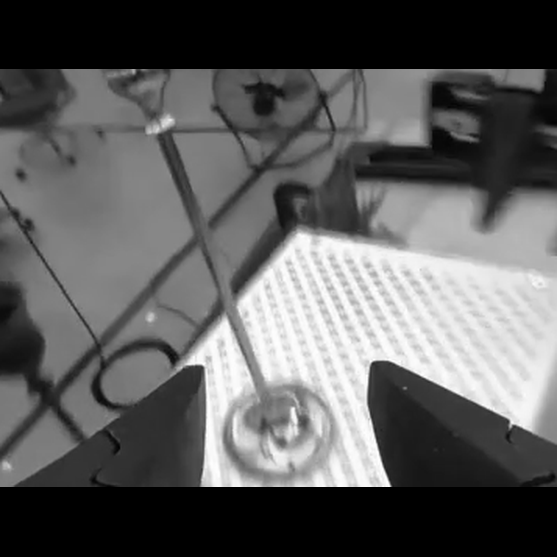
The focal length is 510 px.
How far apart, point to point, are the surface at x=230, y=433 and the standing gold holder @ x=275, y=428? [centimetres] 2.9 cm
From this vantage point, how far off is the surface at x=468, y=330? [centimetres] 33.1 cm
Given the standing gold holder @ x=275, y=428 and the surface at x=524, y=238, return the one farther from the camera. the surface at x=524, y=238
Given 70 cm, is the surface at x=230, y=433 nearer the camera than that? yes
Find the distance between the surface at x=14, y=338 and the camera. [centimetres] 17.3 cm
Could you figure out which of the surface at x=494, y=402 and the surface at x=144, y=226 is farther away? the surface at x=144, y=226
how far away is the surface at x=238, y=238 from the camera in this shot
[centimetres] 229.2 cm
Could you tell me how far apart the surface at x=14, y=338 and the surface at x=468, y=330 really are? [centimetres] 26.7 cm
